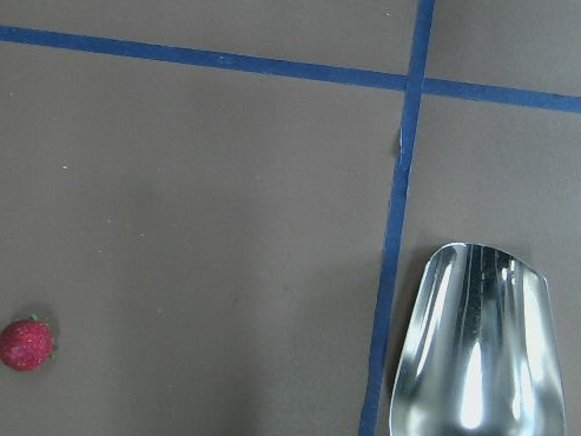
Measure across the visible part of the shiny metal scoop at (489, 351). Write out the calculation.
Actual size ≈ 9.2 cm
Endpoints: (402, 351), (556, 351)
Apparent size = 556 - 402 = 154 px
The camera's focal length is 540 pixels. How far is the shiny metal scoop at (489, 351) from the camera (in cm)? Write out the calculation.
Distance from the camera = focal length × actual size / apparent size = 540 × 9.2 / 154 = 32.3 cm
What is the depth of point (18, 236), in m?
0.35
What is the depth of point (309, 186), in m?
0.34
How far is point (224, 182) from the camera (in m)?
0.35
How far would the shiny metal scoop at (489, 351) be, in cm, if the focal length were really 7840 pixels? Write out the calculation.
Distance from the camera = focal length × actual size / apparent size = 7840 × 9.2 / 154 = 468.4 cm
